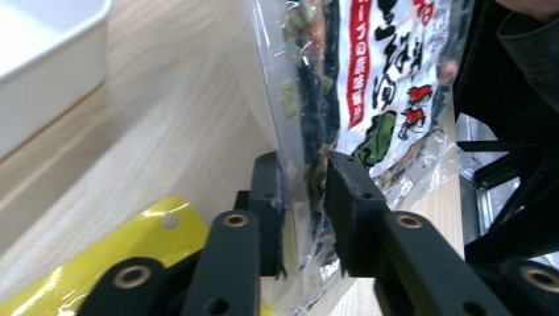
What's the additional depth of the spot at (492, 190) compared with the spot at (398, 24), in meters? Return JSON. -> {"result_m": 1.070}
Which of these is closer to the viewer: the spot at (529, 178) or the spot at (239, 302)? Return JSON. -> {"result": "spot at (239, 302)"}
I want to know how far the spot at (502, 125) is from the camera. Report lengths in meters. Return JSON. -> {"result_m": 1.224}
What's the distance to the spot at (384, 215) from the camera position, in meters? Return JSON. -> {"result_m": 0.072}
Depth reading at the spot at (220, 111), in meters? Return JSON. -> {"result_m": 0.187}
